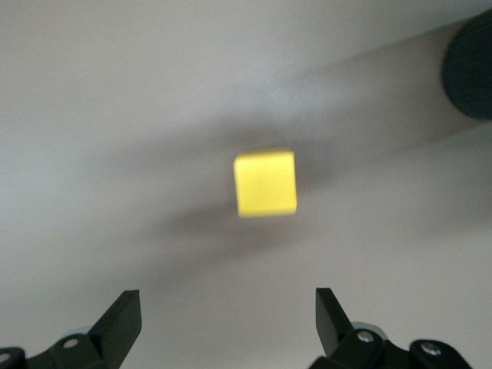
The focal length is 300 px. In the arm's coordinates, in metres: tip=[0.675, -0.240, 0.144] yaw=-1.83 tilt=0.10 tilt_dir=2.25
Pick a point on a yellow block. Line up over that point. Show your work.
Yellow block: pixel (264, 173)
Spot straight below the gripper: (244, 215)
Error right in the image ≈ 0.019 m
Error up in the image ≈ 0.052 m
Image right, in the arm's axes = (cos(yaw), sin(yaw)) = (cos(-1.83), sin(-1.83)) = (-0.256, -0.967)
Image up, in the arm's axes = (-sin(yaw), cos(yaw)) = (0.967, -0.256)
Move = error right × image right + error up × image up = 0.019 × (-0.256, -0.967) + 0.052 × (0.967, -0.256) = (0.045, -0.032) m
New position = tip + move = (0.675, -0.240) + (0.045, -0.032) = (0.720, -0.272) m
Distance to move = √(0.045² + (-0.032)²) = 0.055 m
Lined up to begin with (within 0.02 m)? 0.055 ≥ 0.02, so no
